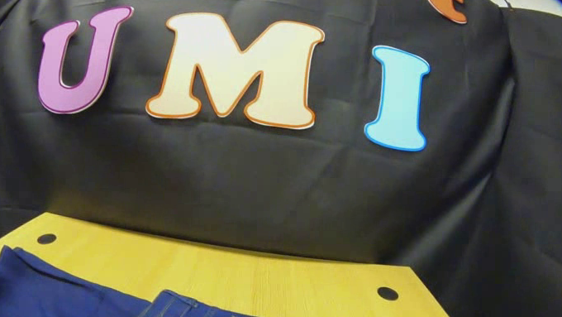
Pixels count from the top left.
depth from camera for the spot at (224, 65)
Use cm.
~50.5 centimetres
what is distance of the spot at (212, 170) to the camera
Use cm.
~53.1 centimetres
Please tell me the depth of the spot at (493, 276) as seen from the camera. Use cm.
~54.8 centimetres
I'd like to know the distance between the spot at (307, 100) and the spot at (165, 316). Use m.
~0.511 metres
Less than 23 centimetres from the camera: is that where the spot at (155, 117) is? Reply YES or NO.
NO
